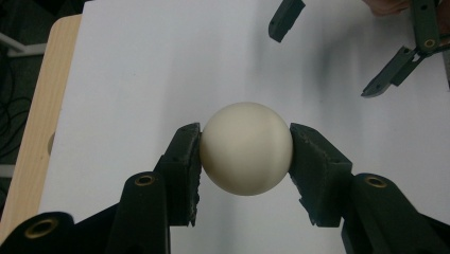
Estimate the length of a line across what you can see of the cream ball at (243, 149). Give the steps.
Real size ≈ 3.3 cm
Endpoints: (201, 149), (292, 149)
Size in pixels = 292 - 201 = 91 px
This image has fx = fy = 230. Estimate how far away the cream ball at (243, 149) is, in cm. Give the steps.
Depth = focal length * real size / size in pixels = 230 * 3.3 / 91 = 8.3 cm
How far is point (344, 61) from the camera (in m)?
0.270
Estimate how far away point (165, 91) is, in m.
0.329
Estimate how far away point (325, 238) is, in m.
0.234
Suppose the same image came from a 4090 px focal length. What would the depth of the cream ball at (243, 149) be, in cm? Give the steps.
Depth = focal length * real size / size in pixels = 4090 * 3.3 / 91 = 148.3 cm
